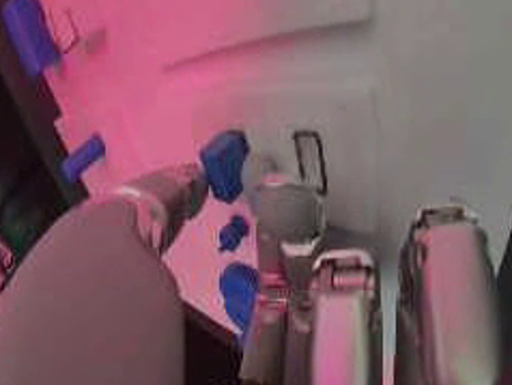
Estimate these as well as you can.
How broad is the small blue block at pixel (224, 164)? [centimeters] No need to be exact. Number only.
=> 2
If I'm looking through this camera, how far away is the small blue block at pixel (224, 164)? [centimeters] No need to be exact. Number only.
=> 12
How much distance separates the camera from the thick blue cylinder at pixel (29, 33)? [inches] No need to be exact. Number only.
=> 7
